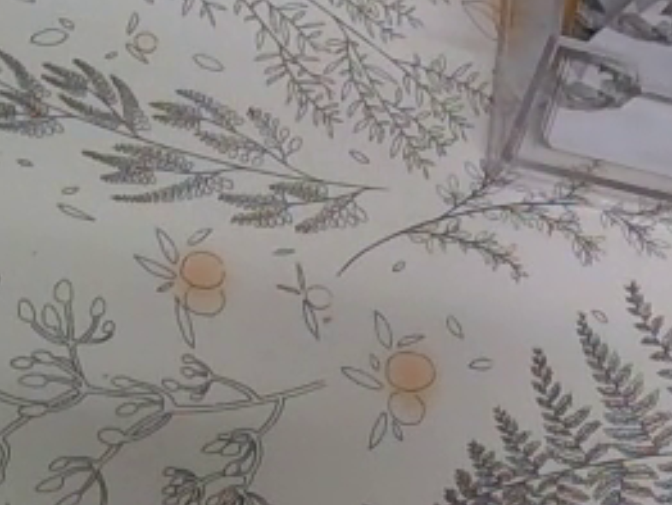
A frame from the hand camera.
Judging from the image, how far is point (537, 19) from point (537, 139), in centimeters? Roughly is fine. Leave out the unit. 3
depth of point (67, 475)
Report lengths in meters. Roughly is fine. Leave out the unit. 0.24
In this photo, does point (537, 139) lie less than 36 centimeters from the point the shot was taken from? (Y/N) Y
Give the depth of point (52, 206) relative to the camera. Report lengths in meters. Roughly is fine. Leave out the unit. 0.27
